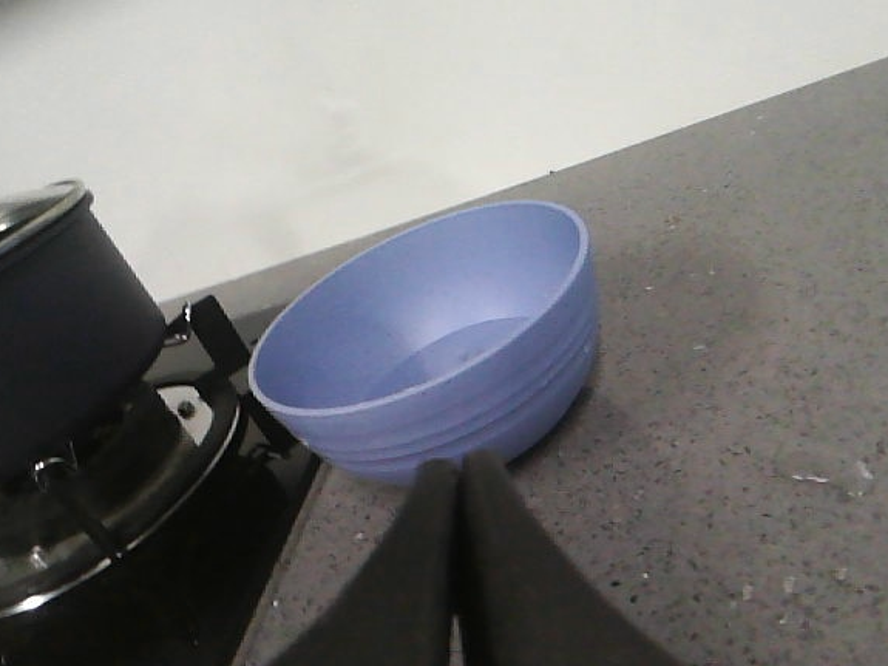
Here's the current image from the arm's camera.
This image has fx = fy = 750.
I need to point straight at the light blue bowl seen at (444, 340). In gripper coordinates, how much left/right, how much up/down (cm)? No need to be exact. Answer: left by 1 / down by 8
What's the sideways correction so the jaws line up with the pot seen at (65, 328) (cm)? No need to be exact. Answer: left by 18
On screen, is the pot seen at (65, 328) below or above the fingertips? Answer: above
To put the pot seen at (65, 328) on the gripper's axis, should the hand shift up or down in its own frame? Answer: down
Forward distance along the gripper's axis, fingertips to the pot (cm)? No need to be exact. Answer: 22
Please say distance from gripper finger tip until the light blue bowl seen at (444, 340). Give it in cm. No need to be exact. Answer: 27
